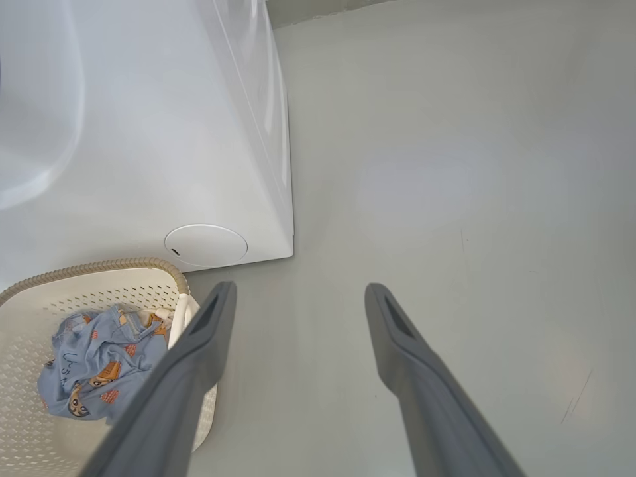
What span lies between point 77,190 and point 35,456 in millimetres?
317

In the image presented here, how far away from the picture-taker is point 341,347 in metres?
0.399

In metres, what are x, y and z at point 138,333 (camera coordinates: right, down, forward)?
(-0.234, 0.125, 0.410)

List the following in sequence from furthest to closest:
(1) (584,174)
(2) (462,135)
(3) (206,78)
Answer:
(2) (462,135)
(1) (584,174)
(3) (206,78)

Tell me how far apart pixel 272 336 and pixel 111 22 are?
353 mm

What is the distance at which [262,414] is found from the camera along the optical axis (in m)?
0.371

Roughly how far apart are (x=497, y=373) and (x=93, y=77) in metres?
0.460

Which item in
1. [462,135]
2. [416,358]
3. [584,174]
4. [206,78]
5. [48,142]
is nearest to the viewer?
[416,358]

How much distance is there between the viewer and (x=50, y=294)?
37.6 centimetres

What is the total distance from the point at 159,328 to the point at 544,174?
578 mm

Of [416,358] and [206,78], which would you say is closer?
[416,358]

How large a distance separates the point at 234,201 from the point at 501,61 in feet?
1.980

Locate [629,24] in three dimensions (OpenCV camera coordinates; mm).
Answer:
(606, -417, 647)

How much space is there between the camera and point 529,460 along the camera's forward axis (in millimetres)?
322

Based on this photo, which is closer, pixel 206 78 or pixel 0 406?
pixel 206 78

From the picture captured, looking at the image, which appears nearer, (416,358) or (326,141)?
(416,358)

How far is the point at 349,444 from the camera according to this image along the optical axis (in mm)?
346

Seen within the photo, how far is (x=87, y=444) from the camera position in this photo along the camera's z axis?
0.369 m

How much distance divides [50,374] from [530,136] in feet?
2.431

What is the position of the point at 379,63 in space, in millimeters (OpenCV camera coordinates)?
(130, -366, 696)

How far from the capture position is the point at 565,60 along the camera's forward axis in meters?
0.614

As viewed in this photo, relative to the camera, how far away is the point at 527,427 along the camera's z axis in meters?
0.336

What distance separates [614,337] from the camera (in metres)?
0.368
